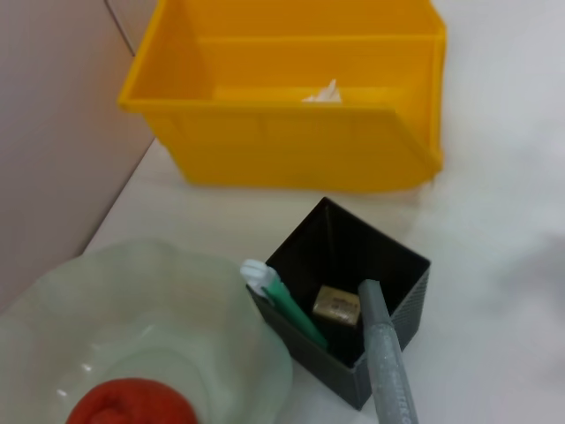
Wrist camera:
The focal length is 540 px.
**Question:** How far apart, point to point, are the spot at (134, 137) and the spot at (94, 168)?
Options: 38 mm | 54 mm
**Answer:** 54 mm

**Question:** Estimate the distance between the camera and the spot at (98, 264).
Options: 192 mm | 383 mm
**Answer:** 383 mm

**Question:** Find the distance between the spot at (94, 168) and the camera.
Options: 118 mm | 227 mm | 834 mm | 435 mm
**Answer:** 435 mm

**Question:** Compare the depth of the spot at (18, 404) and the spot at (76, 203); which is closer to the camera?
Options: the spot at (76, 203) | the spot at (18, 404)
**Answer:** the spot at (18, 404)

**Question:** For this image, determine the depth of the spot at (495, 71).
Options: 697 mm | 1025 mm | 475 mm | 323 mm
**Answer:** 475 mm

**Question:** camera to the spot at (134, 137) distance pls
Options: 126 mm | 474 mm | 919 mm | 244 mm
**Answer:** 474 mm

**Question:** Tell me the distance from the viewpoint to the spot at (154, 285).
Options: 276 mm | 779 mm | 551 mm | 390 mm
**Answer:** 390 mm

